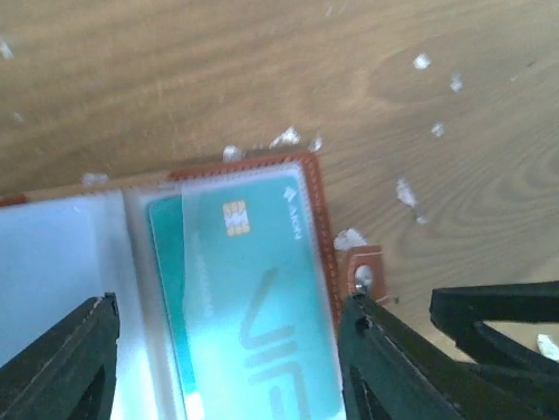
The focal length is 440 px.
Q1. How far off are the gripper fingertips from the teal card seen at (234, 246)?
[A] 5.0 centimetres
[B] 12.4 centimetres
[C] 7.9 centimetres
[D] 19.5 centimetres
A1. [A] 5.0 centimetres

